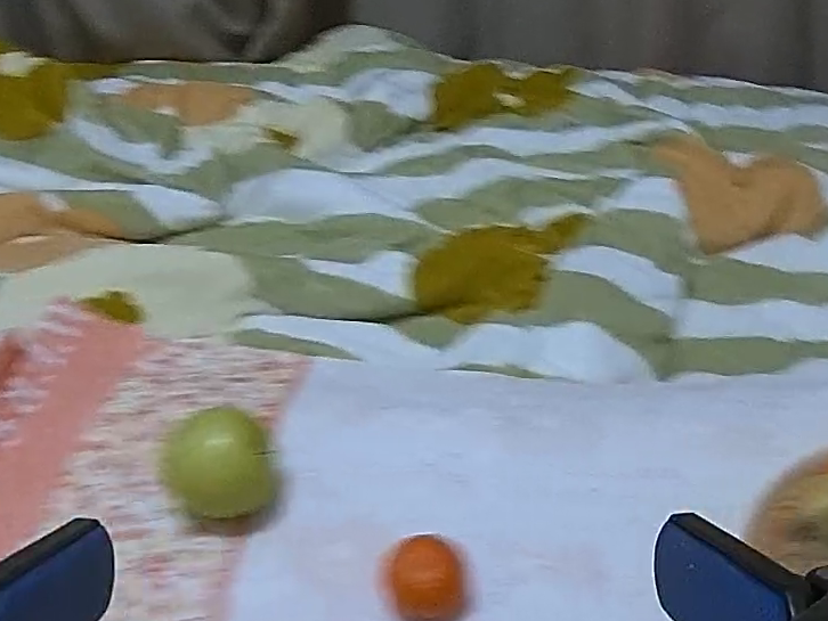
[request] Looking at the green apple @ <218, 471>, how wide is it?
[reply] Approx. 54 millimetres.
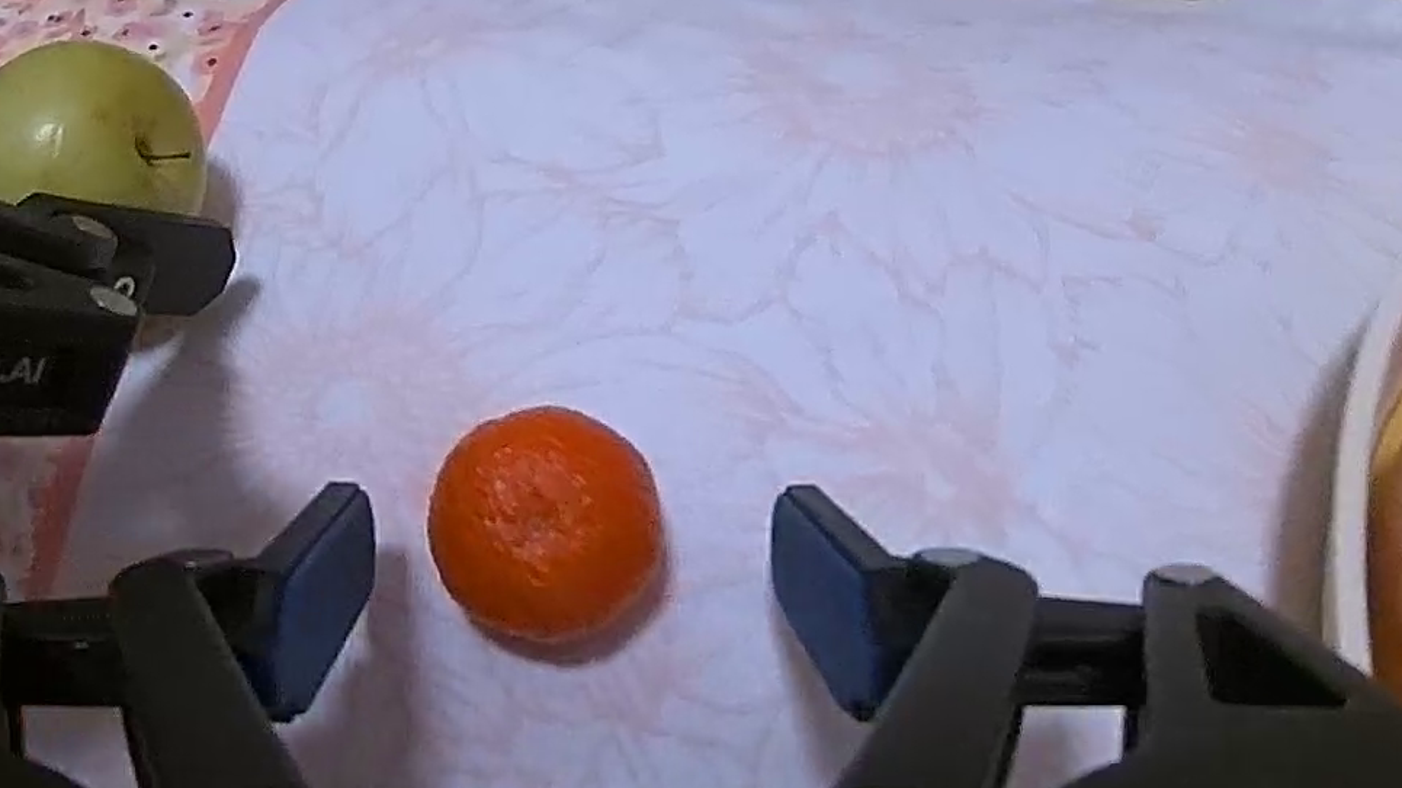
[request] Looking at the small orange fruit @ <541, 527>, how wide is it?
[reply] Approx. 35 millimetres.
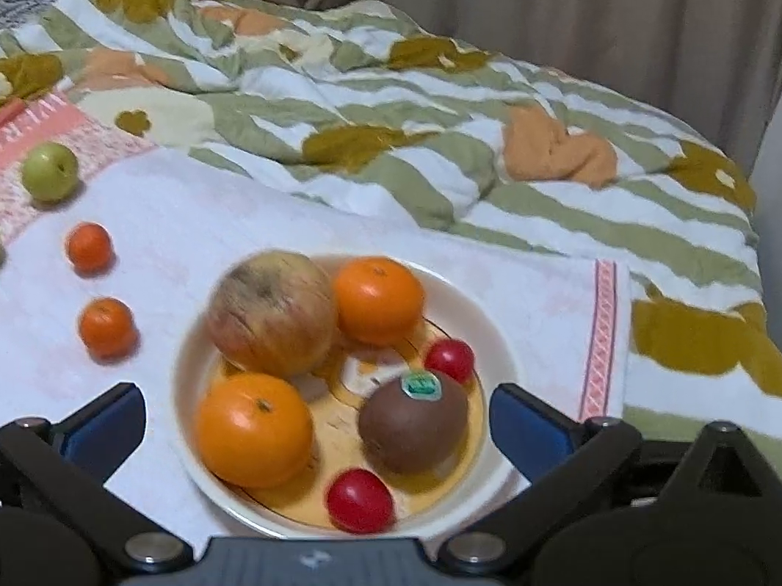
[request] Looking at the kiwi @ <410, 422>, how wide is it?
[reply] Approx. 57 millimetres.
